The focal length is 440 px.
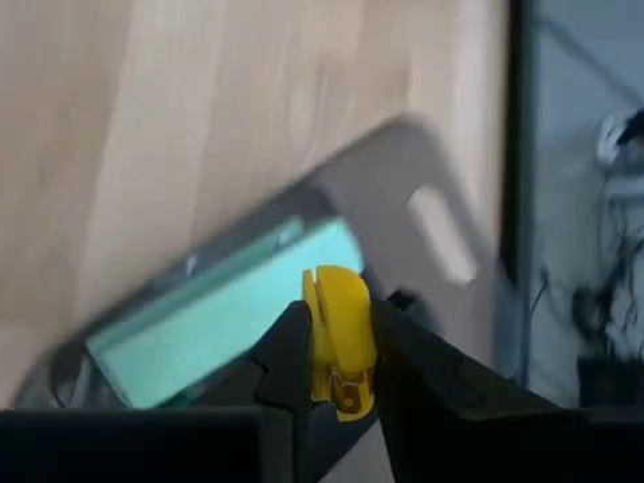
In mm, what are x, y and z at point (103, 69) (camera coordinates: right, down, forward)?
(-102, -81, 197)

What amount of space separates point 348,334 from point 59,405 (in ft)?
0.46

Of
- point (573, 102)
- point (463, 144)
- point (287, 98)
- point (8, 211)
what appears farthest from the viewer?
point (573, 102)

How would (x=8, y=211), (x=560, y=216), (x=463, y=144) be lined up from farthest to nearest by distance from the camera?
(x=560, y=216) → (x=463, y=144) → (x=8, y=211)

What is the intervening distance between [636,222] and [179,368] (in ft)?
8.64

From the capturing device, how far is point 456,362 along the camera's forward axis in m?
0.07

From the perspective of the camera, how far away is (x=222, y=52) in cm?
23.3

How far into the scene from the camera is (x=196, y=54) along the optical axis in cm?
22.5

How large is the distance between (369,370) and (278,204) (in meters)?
0.16

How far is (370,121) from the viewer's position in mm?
293

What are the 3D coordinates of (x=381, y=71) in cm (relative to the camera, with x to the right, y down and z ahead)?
(4.1, -11.7, 30.4)

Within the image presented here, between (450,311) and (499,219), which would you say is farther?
(499,219)

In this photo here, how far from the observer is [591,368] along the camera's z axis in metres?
1.99

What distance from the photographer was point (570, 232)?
6.682 feet

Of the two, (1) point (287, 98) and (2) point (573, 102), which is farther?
(2) point (573, 102)

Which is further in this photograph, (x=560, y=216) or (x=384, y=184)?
(x=560, y=216)

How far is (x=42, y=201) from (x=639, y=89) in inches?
121.32

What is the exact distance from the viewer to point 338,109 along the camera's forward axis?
27.8cm

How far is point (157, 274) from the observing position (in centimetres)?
20.1

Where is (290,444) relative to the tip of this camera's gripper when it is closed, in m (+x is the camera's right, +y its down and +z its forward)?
(-0.008, 0.006, -0.056)

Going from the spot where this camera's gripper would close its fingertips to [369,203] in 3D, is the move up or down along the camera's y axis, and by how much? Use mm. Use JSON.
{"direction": "up", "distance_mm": 41}

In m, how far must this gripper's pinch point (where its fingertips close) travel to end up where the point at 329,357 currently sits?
0.01

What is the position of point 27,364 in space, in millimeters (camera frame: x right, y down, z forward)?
(-120, 50, 168)

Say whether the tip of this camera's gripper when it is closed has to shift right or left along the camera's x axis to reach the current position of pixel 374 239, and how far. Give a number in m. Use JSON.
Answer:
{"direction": "right", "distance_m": 0.026}

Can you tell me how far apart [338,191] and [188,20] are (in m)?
0.12

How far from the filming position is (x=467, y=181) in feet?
1.14

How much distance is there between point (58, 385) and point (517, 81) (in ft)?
1.31
